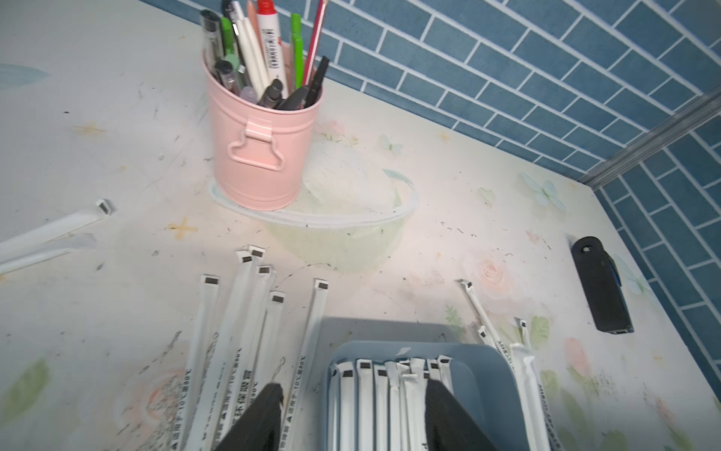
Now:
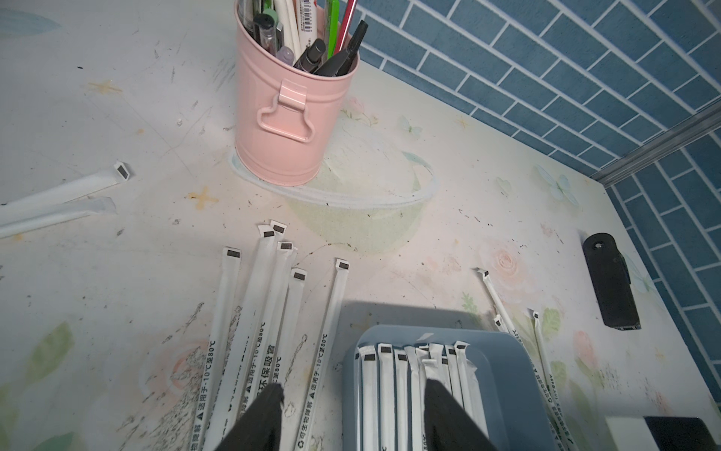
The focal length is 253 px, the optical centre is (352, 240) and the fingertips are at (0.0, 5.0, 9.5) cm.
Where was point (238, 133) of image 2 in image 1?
[216, 164]
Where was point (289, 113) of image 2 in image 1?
[258, 145]
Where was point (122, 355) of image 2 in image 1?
[99, 388]
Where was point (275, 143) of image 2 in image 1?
[249, 172]
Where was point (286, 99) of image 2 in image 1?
[253, 133]
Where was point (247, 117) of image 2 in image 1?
[221, 149]
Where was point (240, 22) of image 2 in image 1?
[205, 68]
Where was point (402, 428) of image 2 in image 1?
[381, 445]
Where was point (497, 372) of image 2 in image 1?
[481, 385]
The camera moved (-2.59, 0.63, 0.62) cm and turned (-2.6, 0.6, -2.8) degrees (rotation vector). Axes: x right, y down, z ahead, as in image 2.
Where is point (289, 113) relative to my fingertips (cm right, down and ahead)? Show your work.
Same point in image 1: (258, 145)
Lens distortion: small
Corrected for the turn = (258, 145) rotated by (2.6, -0.6, 2.8) degrees = (258, 127)
Parallax in x = 258 - 289 = -31 px
Pixels from centre = 258 - 352 = -94 px
Depth = (focal length · move right - pixels from centre · move ahead) / parallax = (253 · (-2.59) - (-94) · 0.62) / (-31) = (-655.27 - (-58.28)) / (-31) = -596.99 / (-31) = 19.3 cm
Right of the camera ≈ -4.8 cm
Down from the camera ≈ -9.1 cm
From the fingertips = (right, down, depth) - fingertips = (-4.8, -9.1, 19.3) - (0.0, 5.0, 9.5) = (-4.8, -14.1, 9.8) cm
Would closing now pinch that exact spot? no
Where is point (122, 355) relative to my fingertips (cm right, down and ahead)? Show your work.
Same point in image 1: (99, 388)
Lens distortion: small
Corrected for the turn = (99, 388) rotated by (2.6, -0.6, 2.8) degrees = (93, 362)
Parallax in x = 93 - 122 = -29 px
Pixels from centre = 93 - 352 = -259 px
Depth = (focal length · move right - pixels from centre · move ahead) / parallax = (253 · (-2.59) - (-259) · 0.62) / (-29) = (-655.27 - (-160.58)) / (-29) = -494.69 / (-29) = 17.1 cm
Right of the camera ≈ -15.6 cm
Down from the camera ≈ 7.2 cm
From the fingertips = (right, down, depth) - fingertips = (-15.6, 7.2, 17.1) - (0.0, 5.0, 9.5) = (-15.6, 2.2, 7.6) cm
Would closing now pinch that exact spot? no
